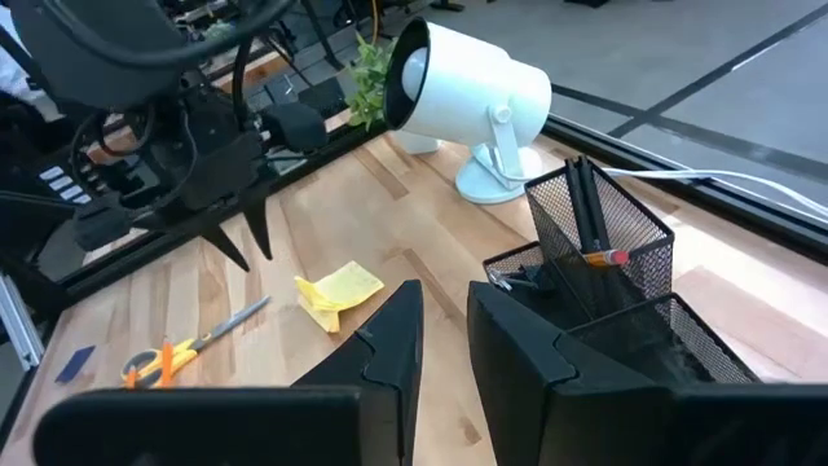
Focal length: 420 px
[INFO] fingertip distance (the organizer at x=611, y=289): 0.195 m
